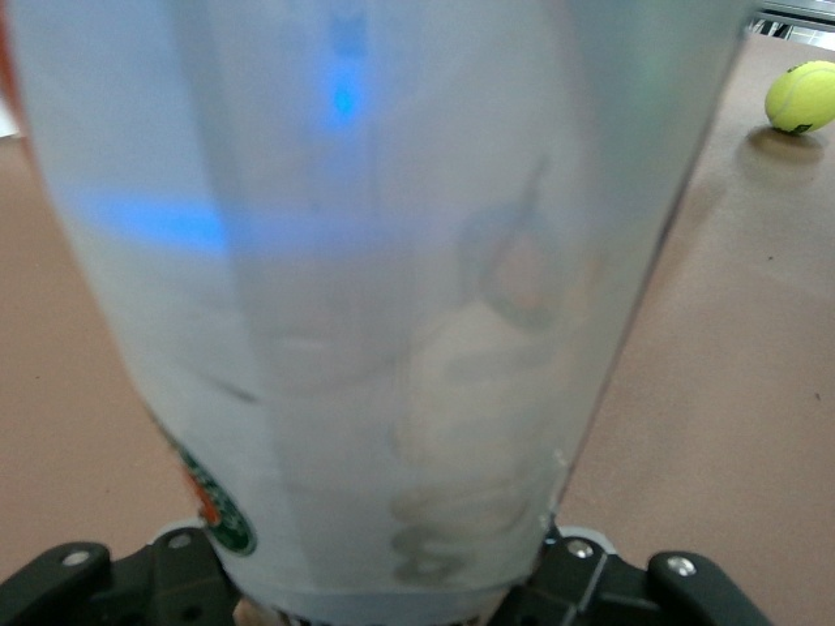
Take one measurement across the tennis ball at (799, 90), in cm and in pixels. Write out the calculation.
Physical size ≈ 6.5 cm
Edges: (799, 65), (799, 133)
Size in pixels = 133 − 65 = 68 px
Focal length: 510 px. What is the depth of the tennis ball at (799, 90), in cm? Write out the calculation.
Distance from the camera = focal length × physical size ÷ size in pixels = 510 × 6.5 ÷ 68 = 48.8 cm
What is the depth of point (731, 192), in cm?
41.8
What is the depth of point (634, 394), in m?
0.24
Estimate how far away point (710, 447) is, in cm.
22.3
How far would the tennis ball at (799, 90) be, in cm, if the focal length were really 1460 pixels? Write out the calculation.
Distance from the camera = focal length × physical size ÷ size in pixels = 1460 × 6.5 ÷ 68 = 139.6 cm
